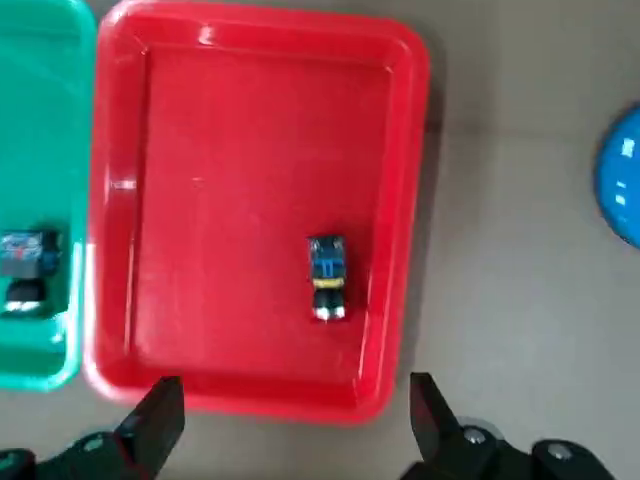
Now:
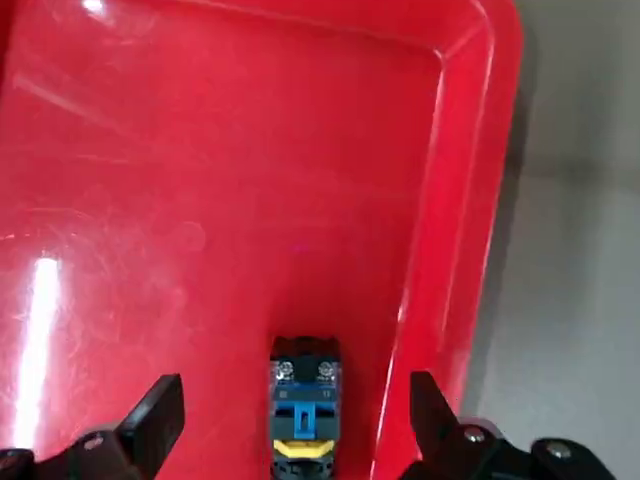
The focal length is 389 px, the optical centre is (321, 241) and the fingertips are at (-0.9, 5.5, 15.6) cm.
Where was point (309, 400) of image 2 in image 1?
[329, 258]
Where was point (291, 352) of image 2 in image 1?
[318, 236]
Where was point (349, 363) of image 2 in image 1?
[350, 248]
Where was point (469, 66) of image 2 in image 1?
[404, 78]
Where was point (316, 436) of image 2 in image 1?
[334, 276]
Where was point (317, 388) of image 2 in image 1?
[333, 251]
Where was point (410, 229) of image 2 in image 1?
[378, 171]
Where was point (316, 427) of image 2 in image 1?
[334, 272]
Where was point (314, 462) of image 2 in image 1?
[334, 289]
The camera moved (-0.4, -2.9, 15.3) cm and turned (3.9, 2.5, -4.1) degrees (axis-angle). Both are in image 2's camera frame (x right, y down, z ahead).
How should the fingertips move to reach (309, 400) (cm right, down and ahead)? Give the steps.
In image 1: (329, 258)
Lens distortion: small
Corrected for the turn = (329, 258) rotated by (-3.9, -2.5, 4.1) degrees = (310, 285)
Shift in y = 285 − 400 = -115 px
Pixels from centre = 285 − 241 = 44 px
Depth = (focal length × move down − pixels from centre × move ahead) / shift = (389 × (-2.9) − 44 × 15.3) / (-115) = (-1128.1 − 673.2) / (-115) = -1801.3 / (-115) = 15.7 cm
Right of the camera = (x − centre x) × depth / focal length = (309 − 321) × 15.7 / 389 = -0.5 cm
Down from the camera = (y − centre y) × depth / focal length = (400 − 241) × 15.7 / 389 = 6.4 cm
From the fingertips = (right, down, depth) − fingertips = (-0.5, 6.4, 15.7) − (-0.9, 5.5, 15.6) = (0.4, 0.9, 0.1) cm
Between the fingers? yes
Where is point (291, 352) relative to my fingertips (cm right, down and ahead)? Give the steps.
In image 1: (318, 236)
Lens distortion: small
Corrected for the turn = (318, 236) rotated by (-3.9, -2.5, 4.1) degrees = (300, 262)
Shift in y = 262 − 352 = -90 px
Pixels from centre = 262 − 241 = 21 px
Depth = (focal length × move down − pixels from centre × move ahead) / shift = (389 × (-2.9) − 21 × 15.3) / (-90) = (-1128.1 − 321.3) / (-90) = -1449.4 / (-90) = 16.1 cm
Right of the camera = (x − centre x) × depth / focal length = (291 − 321) × 16.1 / 389 = -1.2 cm
Down from the camera = (y − centre y) × depth / focal length = (352 − 241) × 16.1 / 389 = 4.6 cm
From the fingertips = (right, down, depth) − fingertips = (-1.2, 4.6, 16.1) − (-0.9, 5.5, 15.6) = (-0.3, -0.9, 0.5) cm
Between the fingers? maybe
